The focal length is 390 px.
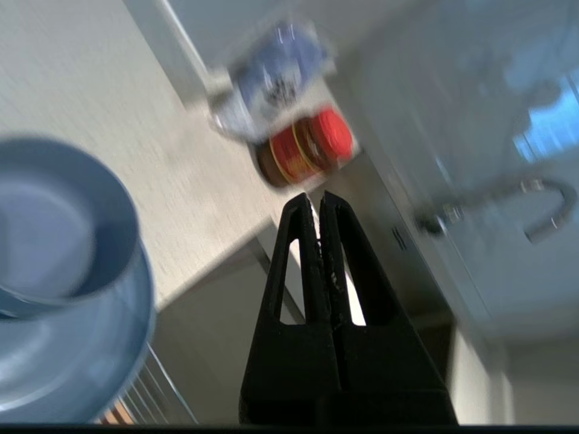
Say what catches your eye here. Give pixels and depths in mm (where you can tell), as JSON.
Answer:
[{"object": "red-lidded jar", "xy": [305, 145]}, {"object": "bowl", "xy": [28, 223], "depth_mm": 271}, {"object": "faucet", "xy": [567, 196]}]

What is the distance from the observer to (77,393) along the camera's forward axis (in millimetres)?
257

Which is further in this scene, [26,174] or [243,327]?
[243,327]

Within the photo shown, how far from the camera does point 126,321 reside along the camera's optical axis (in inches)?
11.27

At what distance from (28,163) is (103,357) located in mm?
145

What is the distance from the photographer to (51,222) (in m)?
0.283

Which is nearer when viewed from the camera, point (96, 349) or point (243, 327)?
point (96, 349)

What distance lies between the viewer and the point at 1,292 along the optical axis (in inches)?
8.40

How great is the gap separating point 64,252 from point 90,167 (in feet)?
0.213

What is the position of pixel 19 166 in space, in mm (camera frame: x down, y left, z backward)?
(-35, 187, -266)

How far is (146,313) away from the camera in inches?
11.33

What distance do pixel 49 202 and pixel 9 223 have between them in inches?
1.21

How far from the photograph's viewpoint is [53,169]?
277 millimetres

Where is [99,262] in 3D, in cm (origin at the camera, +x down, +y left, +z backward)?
(3.4, 14.2, -29.0)

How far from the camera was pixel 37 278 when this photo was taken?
0.858ft

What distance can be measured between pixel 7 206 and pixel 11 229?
0.054 feet

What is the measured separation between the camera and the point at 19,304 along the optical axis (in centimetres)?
22.3
